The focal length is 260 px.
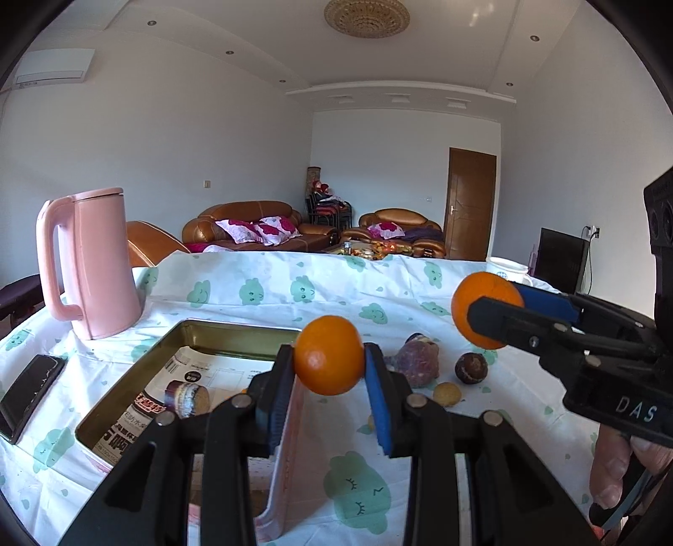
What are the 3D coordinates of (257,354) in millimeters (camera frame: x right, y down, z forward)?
(-82, 77, 281)

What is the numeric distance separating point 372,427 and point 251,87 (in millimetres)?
4044

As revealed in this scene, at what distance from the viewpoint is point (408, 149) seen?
3.920m

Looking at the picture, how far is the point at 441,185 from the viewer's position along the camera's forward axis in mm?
3900

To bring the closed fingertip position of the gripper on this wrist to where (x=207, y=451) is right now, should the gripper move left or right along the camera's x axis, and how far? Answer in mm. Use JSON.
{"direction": "left", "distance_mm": 33}

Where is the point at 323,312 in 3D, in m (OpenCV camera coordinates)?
(-0.010, 0.040, 0.413)

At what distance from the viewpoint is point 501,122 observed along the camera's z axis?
302.2cm

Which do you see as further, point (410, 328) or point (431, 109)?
point (431, 109)

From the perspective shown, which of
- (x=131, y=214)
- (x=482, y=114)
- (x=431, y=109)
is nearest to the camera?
(x=131, y=214)

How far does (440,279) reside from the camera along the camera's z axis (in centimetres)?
52.3

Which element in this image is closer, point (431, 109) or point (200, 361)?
point (200, 361)

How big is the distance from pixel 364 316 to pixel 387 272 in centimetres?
13.8

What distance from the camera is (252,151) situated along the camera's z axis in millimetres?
3159

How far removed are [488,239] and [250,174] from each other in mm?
4022

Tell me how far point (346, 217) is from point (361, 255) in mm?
2384

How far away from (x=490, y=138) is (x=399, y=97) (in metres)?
1.754

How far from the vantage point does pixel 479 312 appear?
10.9cm

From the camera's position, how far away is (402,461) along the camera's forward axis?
161 millimetres

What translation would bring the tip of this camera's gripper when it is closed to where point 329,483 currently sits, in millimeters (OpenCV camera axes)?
(1, 103, 13)

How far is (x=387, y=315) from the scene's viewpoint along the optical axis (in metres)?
0.415

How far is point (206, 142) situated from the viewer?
7.873ft

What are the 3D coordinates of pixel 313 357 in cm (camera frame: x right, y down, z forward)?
(-0.7, 3.0, 10.7)

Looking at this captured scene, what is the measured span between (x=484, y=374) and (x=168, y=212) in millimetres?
2825

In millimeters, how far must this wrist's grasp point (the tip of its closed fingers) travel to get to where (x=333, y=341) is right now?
22

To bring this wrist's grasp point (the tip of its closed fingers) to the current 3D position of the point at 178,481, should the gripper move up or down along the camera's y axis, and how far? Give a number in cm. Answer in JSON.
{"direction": "down", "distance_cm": 1.9}

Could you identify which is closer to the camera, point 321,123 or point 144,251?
point 144,251

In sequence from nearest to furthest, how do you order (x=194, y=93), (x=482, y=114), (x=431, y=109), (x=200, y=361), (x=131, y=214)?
(x=200, y=361)
(x=131, y=214)
(x=194, y=93)
(x=482, y=114)
(x=431, y=109)
